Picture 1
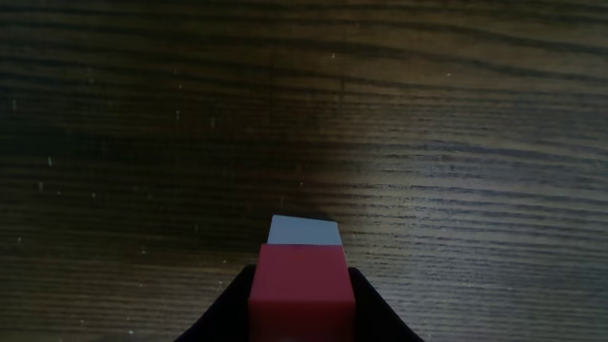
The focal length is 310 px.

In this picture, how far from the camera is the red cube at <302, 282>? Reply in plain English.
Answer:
7.8 cm, roughly.
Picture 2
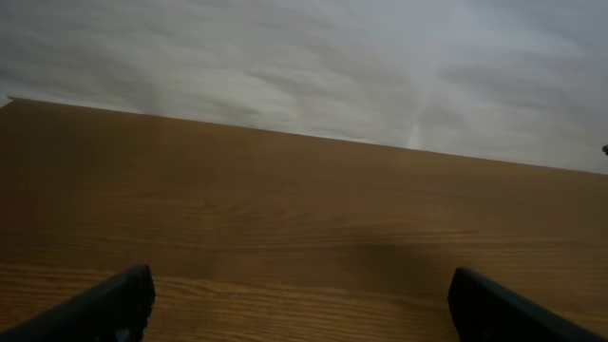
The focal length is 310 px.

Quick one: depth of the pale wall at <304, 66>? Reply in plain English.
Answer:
It's 58.1 cm away.
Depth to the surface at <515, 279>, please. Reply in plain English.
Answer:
About 36.1 cm.
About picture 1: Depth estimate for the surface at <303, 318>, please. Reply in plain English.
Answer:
Its depth is about 7.3 cm.
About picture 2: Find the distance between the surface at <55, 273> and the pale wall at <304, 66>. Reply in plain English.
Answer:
The distance is about 48.1 cm.
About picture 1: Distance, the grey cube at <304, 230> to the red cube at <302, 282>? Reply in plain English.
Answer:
Roughly 3.6 cm in a straight line.
